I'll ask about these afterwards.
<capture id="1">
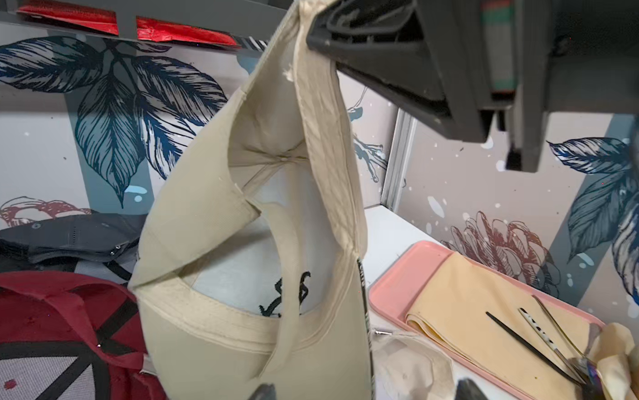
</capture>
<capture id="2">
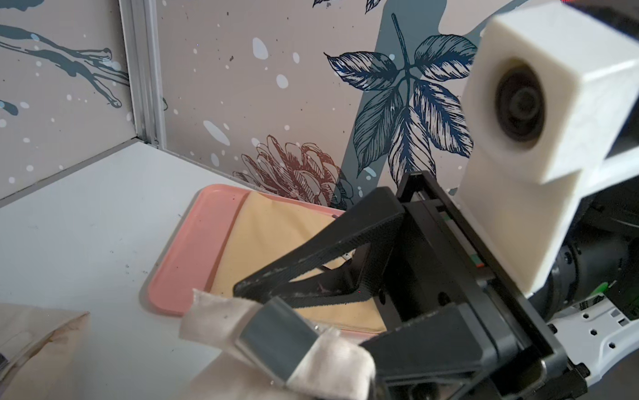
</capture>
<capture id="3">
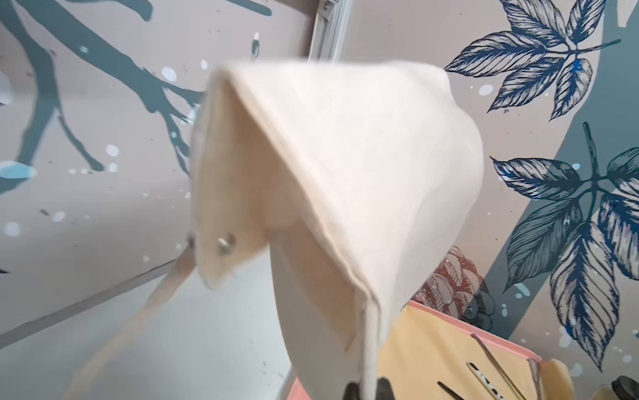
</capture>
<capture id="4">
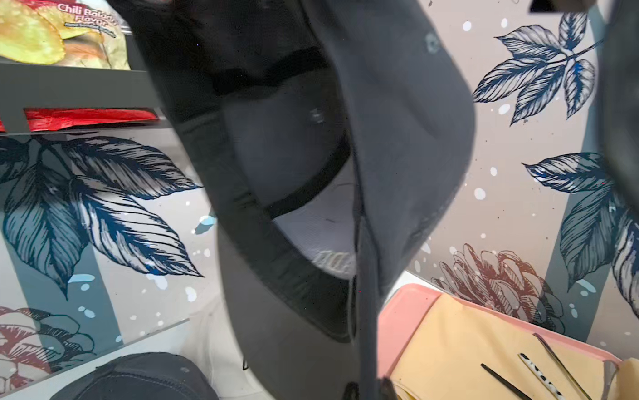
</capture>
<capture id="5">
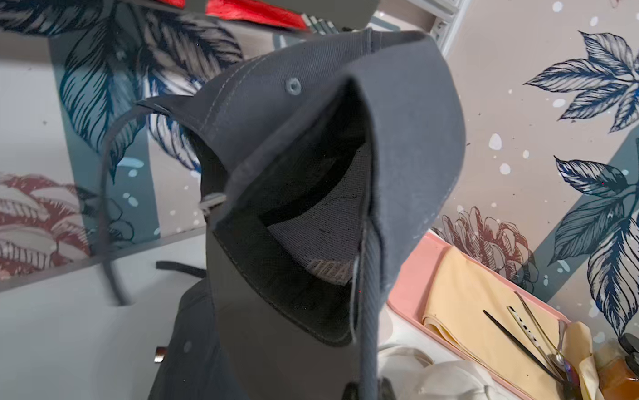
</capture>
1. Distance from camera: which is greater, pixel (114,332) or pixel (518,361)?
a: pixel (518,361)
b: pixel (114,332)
a
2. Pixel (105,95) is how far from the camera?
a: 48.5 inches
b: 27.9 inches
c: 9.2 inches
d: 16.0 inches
d
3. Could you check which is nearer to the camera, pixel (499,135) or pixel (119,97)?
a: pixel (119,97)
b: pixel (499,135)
a
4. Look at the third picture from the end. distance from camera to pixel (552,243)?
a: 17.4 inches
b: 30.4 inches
a
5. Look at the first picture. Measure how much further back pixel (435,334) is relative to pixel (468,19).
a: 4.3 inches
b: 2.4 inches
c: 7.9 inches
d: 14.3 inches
d
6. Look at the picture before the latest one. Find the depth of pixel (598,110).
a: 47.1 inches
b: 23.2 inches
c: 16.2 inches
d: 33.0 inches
c
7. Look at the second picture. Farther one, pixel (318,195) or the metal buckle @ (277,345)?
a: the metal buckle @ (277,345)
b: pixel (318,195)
b
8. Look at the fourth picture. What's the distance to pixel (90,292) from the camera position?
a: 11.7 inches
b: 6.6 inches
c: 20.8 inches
c
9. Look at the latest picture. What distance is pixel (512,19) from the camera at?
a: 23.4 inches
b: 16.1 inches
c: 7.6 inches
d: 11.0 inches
a
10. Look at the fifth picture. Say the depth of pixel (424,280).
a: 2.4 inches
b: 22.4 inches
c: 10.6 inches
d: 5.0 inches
b
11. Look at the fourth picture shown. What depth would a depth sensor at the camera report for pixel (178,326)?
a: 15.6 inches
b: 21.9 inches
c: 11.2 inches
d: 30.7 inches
b
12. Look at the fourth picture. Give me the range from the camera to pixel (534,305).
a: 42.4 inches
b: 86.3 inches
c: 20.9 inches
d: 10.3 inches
c
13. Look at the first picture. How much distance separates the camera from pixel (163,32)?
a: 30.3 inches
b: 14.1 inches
b
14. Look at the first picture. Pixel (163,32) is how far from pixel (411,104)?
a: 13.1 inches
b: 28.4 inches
a
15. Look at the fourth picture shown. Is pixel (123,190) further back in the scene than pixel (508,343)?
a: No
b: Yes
b
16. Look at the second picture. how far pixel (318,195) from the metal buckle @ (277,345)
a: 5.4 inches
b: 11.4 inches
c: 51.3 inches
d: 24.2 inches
d
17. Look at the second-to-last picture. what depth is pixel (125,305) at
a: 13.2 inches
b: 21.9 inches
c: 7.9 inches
b
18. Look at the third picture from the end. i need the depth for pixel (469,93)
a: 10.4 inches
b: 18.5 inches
b
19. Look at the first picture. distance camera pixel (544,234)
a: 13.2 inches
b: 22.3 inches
b
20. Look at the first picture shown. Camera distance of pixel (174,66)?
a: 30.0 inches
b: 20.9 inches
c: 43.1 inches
b
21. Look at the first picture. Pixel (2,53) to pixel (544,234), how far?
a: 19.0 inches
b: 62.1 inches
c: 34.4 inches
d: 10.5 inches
c
